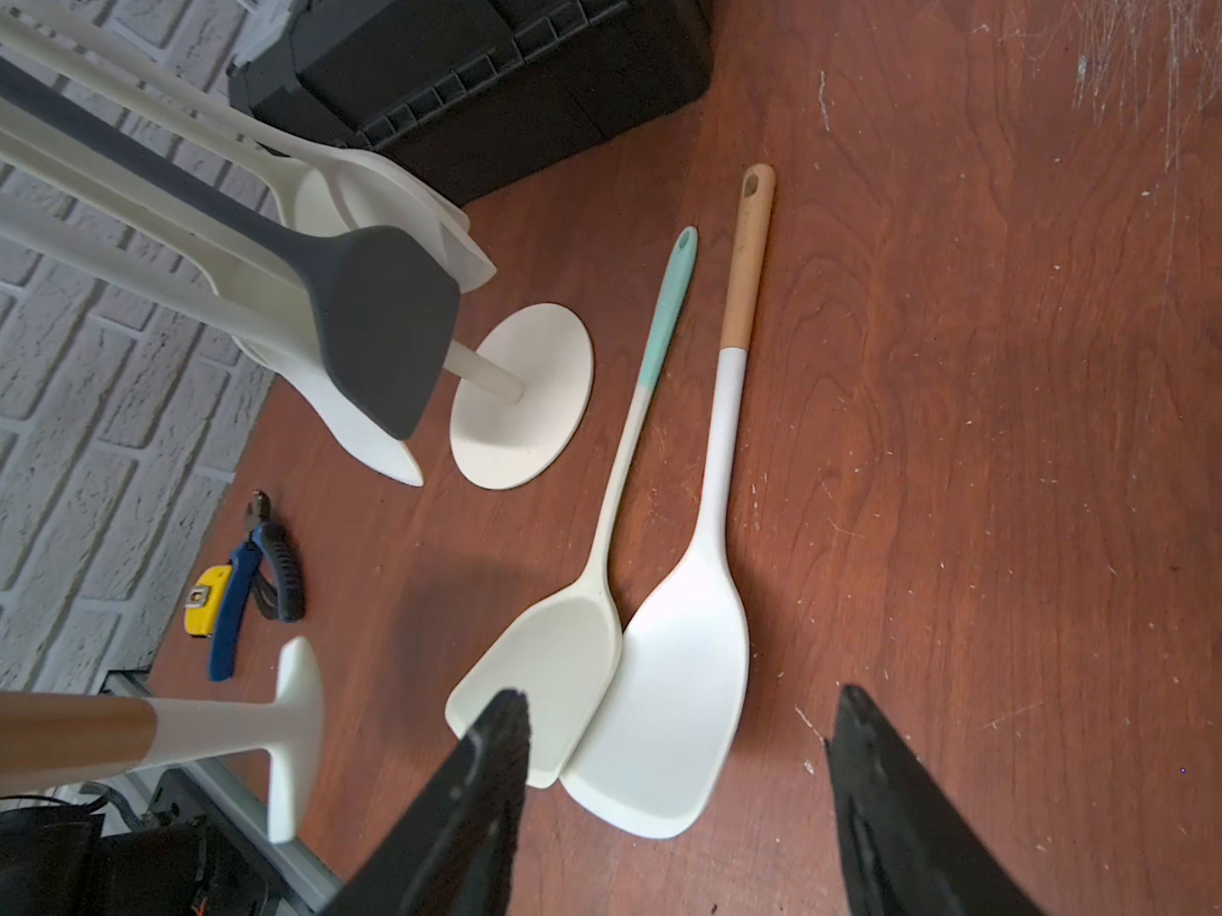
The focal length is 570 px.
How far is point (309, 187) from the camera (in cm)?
29.6
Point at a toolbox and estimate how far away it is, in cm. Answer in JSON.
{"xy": [492, 30], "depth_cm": 38.9}
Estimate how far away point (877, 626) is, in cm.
25.6
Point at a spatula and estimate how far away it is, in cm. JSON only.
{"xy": [554, 655], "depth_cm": 31.0}
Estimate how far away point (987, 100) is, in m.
0.316
